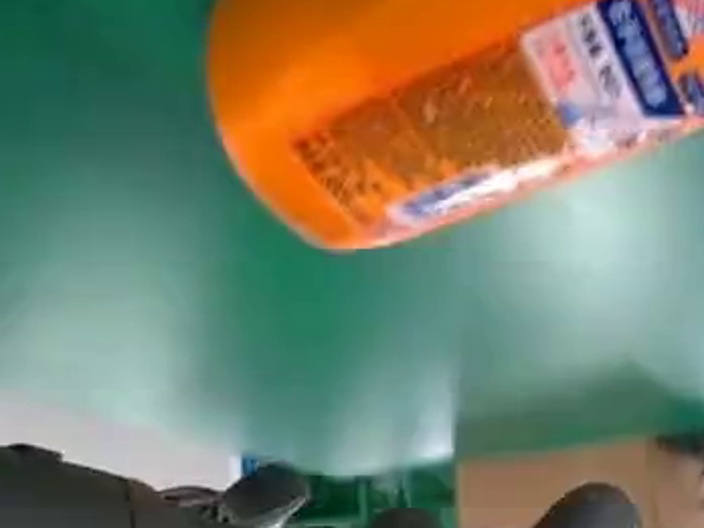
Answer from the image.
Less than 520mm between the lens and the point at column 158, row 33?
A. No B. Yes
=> B
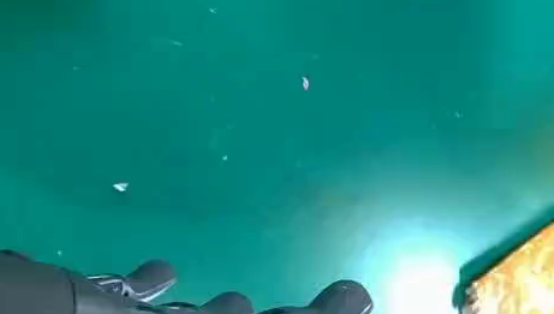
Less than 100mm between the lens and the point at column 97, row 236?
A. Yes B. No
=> B
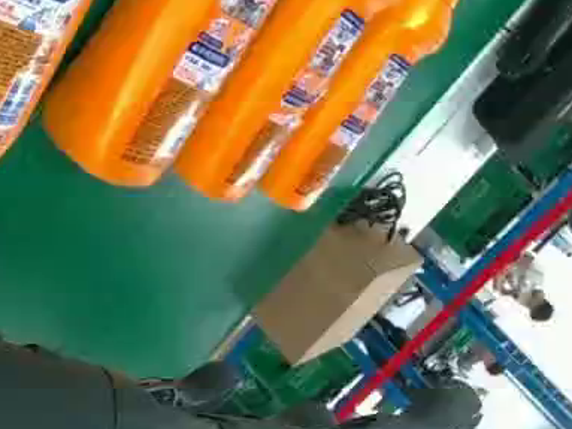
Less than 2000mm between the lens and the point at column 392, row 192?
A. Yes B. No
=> A
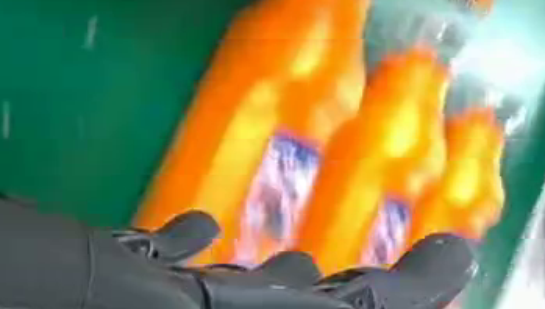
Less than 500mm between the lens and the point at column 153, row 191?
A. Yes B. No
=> A
